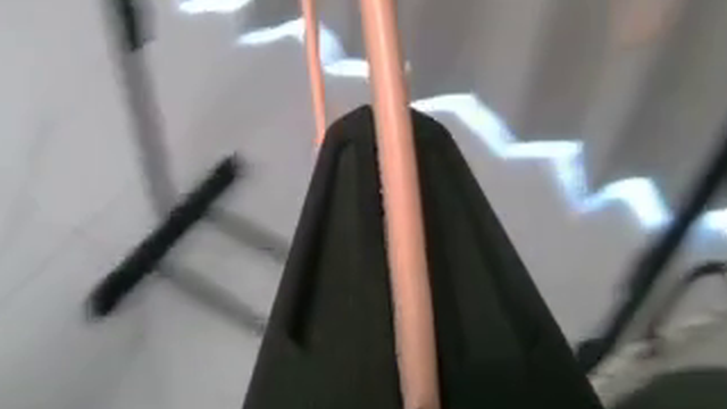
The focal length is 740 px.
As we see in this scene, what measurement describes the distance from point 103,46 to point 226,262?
2.078ft

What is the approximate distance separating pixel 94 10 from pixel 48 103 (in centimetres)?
29.3

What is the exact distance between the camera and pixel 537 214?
4.691 feet

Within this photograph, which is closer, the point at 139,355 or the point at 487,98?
the point at 139,355

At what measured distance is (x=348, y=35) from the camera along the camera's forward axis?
157.7 centimetres

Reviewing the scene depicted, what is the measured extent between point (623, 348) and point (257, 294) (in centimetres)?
67.5

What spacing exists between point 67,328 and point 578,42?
3.328 feet

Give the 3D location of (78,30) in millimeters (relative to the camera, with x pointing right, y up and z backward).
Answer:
(-656, 400, -1622)

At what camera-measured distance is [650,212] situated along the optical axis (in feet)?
4.751

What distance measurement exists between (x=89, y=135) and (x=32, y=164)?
0.407 ft

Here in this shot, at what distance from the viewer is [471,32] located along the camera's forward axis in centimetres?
143.6

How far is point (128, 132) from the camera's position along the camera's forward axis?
1454 millimetres

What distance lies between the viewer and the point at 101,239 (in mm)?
1314

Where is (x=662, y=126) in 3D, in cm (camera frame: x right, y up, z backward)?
(53.8, 14.5, -135.6)

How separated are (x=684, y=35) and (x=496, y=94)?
401 mm

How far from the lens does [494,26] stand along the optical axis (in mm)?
1400

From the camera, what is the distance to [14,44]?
158.4cm

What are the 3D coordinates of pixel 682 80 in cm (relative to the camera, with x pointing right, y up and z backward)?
(54.0, 21.3, -126.6)

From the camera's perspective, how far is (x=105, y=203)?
135.9cm
